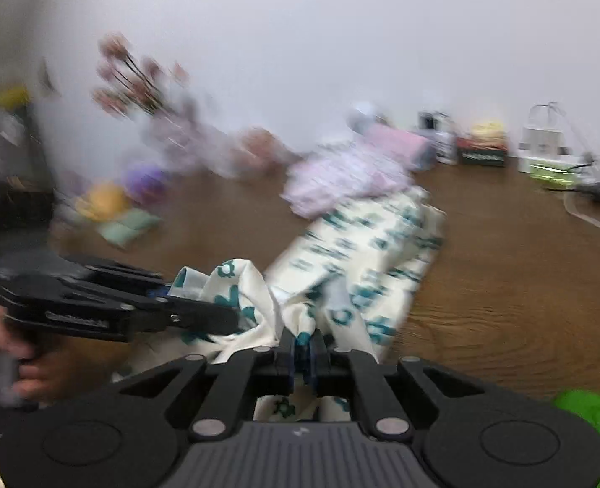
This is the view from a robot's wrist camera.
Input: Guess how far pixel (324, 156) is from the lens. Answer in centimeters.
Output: Somewhere near 58.6 centimeters.
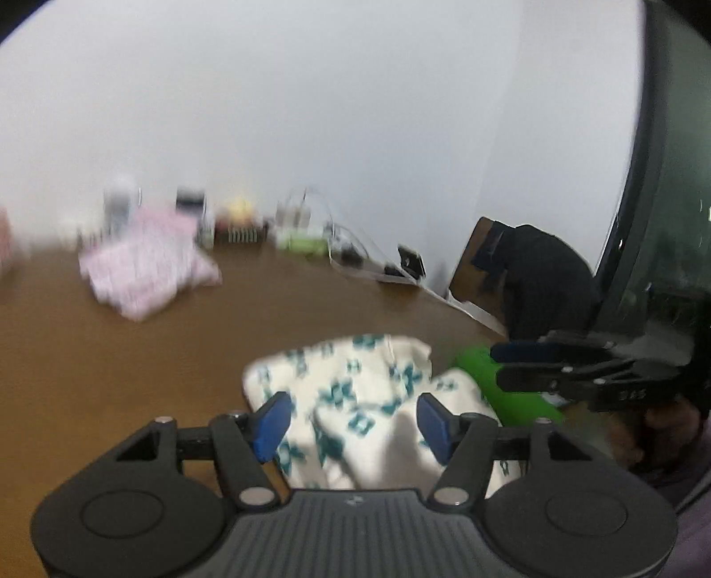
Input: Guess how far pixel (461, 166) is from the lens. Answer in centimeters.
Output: Somewhere near 110.8 centimeters.
